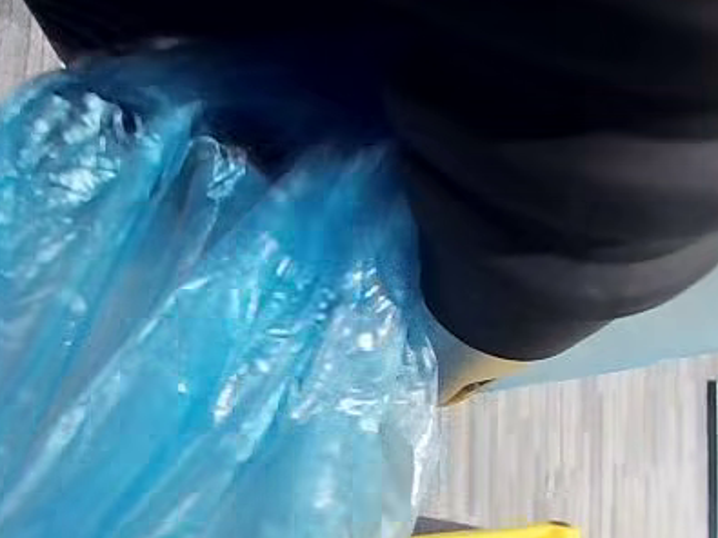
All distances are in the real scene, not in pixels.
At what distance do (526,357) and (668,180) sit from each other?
0.036 meters

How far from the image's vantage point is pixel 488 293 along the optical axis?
2.68 inches

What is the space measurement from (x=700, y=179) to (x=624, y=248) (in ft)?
0.035

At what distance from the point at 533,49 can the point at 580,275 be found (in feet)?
0.087

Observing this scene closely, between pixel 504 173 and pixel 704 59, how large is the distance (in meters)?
0.018

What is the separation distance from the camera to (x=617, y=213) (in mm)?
53

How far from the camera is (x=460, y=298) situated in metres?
0.072

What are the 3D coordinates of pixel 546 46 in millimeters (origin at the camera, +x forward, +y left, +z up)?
(46, -15, 18)

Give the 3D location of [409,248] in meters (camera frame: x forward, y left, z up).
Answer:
(0.074, -0.007, 0.003)

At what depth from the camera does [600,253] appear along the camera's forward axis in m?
0.060

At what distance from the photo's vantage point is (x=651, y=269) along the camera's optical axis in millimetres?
63

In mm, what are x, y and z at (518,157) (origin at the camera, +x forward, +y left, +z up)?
(53, -15, 11)

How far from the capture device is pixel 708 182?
0.165ft

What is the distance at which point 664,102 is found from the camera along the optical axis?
0.046 metres

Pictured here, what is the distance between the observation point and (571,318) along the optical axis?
2.66 inches

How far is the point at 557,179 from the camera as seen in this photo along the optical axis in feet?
0.171
